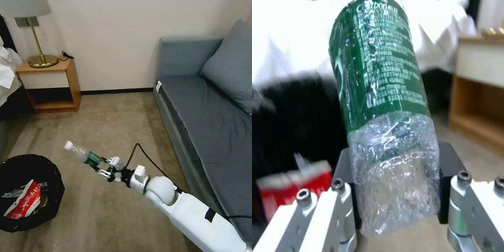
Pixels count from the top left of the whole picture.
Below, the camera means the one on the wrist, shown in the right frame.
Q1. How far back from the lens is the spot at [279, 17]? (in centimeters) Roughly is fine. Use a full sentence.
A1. The depth of the spot at [279, 17] is 60 cm.

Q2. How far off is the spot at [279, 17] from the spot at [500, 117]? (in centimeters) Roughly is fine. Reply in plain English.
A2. Straight-line distance, the spot at [500, 117] to the spot at [279, 17]: 125 cm.

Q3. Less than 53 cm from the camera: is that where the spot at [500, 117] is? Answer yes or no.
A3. no

